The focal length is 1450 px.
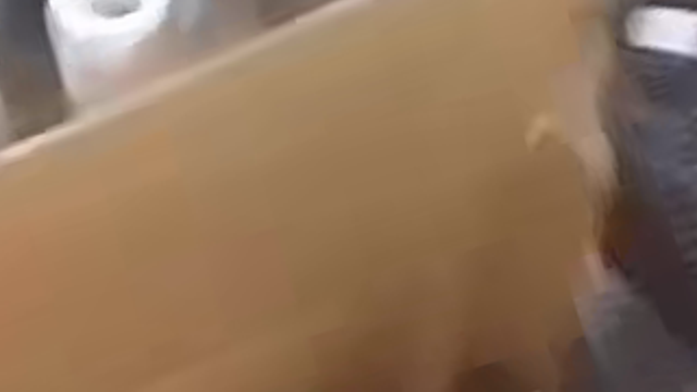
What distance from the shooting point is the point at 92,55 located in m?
0.579

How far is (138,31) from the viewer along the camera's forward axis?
1.914ft

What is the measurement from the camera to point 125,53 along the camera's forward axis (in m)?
0.577

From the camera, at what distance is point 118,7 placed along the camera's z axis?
600mm

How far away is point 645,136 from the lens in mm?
242

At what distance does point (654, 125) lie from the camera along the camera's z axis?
9.46 inches

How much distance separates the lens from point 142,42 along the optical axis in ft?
1.904
